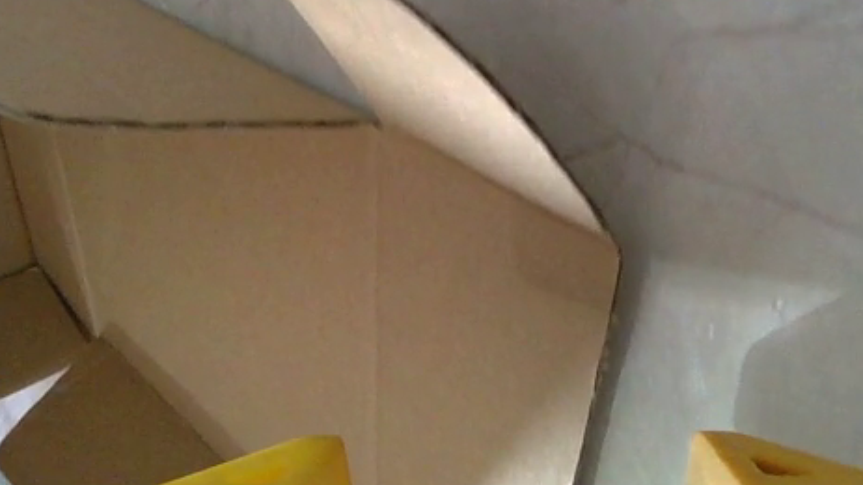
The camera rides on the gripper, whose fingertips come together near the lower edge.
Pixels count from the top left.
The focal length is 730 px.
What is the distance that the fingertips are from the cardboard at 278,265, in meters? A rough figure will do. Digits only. 0.09
